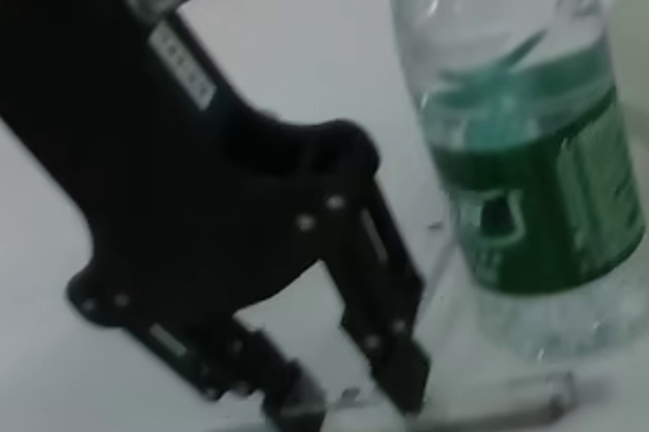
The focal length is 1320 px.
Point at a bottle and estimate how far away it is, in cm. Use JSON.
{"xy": [501, 14], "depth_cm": 36.3}
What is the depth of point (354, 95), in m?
0.63
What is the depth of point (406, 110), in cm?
60.6
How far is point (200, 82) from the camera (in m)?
0.32
